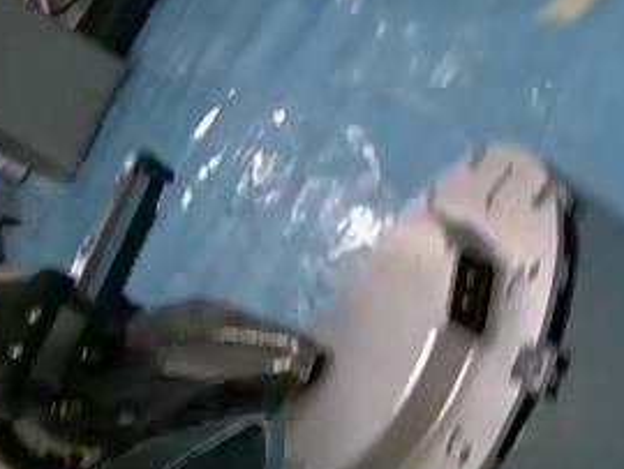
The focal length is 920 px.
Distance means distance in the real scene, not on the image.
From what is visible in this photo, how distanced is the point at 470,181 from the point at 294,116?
0.260 metres

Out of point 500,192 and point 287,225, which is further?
point 287,225

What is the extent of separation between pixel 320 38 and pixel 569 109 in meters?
0.241

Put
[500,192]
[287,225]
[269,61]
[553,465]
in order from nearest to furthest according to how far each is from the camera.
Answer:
[553,465] → [500,192] → [287,225] → [269,61]

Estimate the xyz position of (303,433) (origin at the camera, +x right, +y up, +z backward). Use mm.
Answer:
(-2, -39, -180)

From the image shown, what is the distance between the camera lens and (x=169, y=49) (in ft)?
2.527

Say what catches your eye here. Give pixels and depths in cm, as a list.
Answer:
- motor housing (585, 400): 14.4 cm

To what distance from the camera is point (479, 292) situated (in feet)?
0.522

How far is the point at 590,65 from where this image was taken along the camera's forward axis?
25.0 centimetres

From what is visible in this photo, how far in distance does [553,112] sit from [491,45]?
6.2 centimetres

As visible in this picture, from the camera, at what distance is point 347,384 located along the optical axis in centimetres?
17.3

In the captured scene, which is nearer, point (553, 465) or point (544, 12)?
point (553, 465)

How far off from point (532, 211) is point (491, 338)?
2.5cm

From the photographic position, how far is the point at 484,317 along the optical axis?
0.157 metres

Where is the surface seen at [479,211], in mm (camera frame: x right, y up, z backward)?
(32, 4, -178)

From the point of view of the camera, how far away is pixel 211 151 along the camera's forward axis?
526mm

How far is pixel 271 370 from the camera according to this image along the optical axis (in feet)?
0.620

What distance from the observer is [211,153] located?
0.524m
